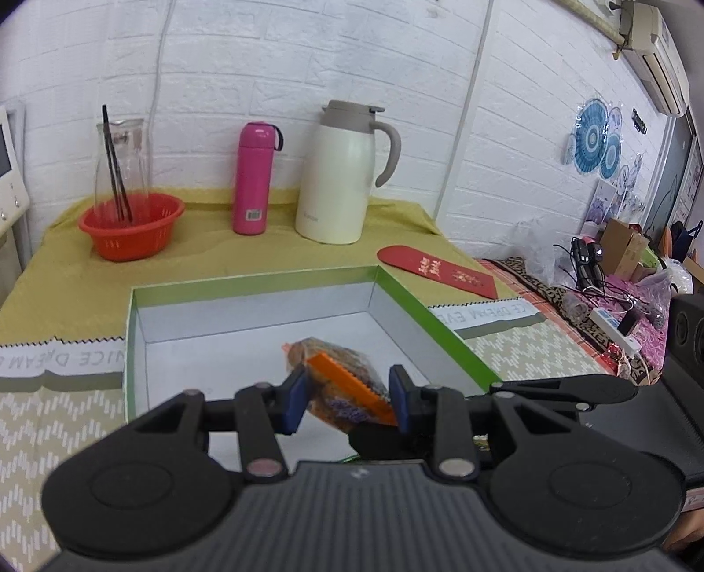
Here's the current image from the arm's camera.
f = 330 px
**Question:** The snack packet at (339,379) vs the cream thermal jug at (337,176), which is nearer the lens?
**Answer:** The snack packet

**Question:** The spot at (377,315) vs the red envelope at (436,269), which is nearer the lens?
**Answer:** The spot at (377,315)

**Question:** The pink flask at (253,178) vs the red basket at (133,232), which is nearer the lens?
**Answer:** The red basket

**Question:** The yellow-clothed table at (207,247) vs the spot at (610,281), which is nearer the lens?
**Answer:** The yellow-clothed table at (207,247)

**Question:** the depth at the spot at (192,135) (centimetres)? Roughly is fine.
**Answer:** 48 centimetres

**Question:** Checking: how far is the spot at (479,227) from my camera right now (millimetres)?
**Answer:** 920 millimetres

